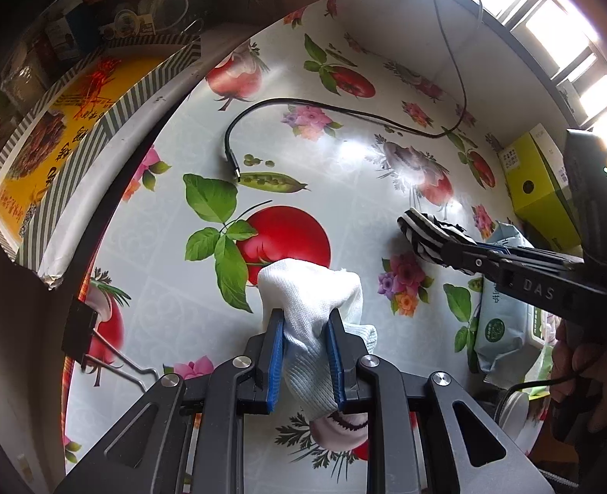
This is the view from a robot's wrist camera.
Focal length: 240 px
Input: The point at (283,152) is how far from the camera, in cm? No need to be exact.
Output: about 19 cm
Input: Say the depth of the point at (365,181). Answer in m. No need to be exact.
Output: about 0.21 m
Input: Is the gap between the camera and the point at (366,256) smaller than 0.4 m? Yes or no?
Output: yes
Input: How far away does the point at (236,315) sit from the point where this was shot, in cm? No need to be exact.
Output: about 15 cm
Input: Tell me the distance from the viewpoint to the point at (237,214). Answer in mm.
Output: about 168 mm
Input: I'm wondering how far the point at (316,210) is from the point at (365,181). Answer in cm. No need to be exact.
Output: about 6 cm
